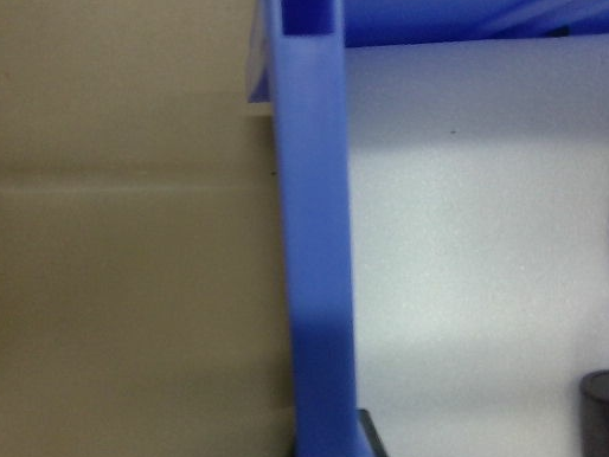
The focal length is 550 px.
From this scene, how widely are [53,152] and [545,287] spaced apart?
0.682ft

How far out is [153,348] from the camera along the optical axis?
0.753 ft

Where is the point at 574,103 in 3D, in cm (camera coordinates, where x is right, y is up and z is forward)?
(10.7, 5.0, 22.1)

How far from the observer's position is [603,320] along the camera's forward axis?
0.762 ft

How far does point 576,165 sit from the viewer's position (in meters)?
0.22

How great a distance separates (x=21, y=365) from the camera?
8.80 inches

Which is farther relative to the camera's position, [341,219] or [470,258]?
[470,258]

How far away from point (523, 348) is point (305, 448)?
156 millimetres

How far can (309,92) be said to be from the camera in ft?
0.31

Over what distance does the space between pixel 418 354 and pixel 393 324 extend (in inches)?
0.67

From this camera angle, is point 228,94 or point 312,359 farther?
point 228,94

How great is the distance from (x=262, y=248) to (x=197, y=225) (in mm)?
29

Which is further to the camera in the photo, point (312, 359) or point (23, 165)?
point (23, 165)

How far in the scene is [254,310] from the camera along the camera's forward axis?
0.23 metres

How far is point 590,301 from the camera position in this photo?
231 millimetres

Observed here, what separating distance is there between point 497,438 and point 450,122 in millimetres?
135

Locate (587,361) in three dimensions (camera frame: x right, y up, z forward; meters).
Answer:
(0.120, -0.057, 0.233)

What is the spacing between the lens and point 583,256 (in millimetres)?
229

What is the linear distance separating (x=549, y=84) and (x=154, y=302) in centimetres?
18.2

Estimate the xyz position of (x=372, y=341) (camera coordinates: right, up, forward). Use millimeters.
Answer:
(28, -47, 225)

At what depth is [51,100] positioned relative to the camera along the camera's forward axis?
0.704 feet
